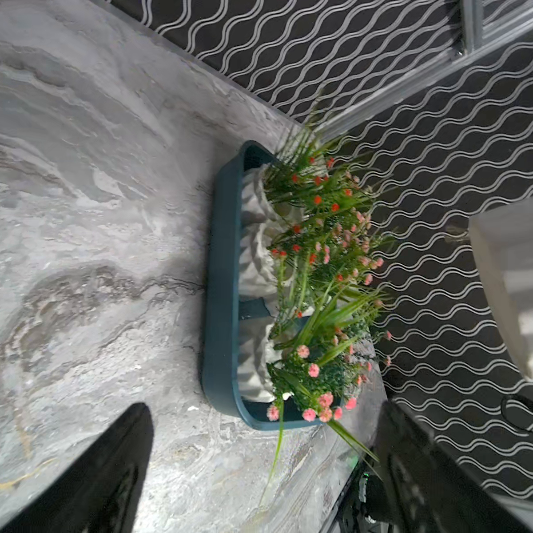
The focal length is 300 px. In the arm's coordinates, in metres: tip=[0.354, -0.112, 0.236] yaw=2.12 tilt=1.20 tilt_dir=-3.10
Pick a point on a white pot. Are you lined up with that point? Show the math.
White pot: at (256, 209)
Where the gripper would land if it went straight down: (30, 421)
Gap right in the picture ~ 0.169 m
Gap up in the picture ~ 0.239 m
Picture right, in the arm's axes = (cos(yaw), sin(yaw)) = (cos(2.12), sin(2.12)) = (-0.522, 0.853)
Picture up, in the arm's axes = (-sin(yaw), cos(yaw)) = (-0.853, -0.522)
Move = gap right * picture right + gap up * picture up = 0.169 * (-0.522, 0.853) + 0.239 * (-0.853, -0.522) = (-0.292, 0.019) m
Target = tip + move = (0.354, -0.112) + (-0.292, 0.019) = (0.062, -0.093) m
Length of the move = sqrt((-0.292)**2 + 0.019**2) = 0.293 m
Lined up (within 0.02 m)? 0.293 >= 0.02, so no
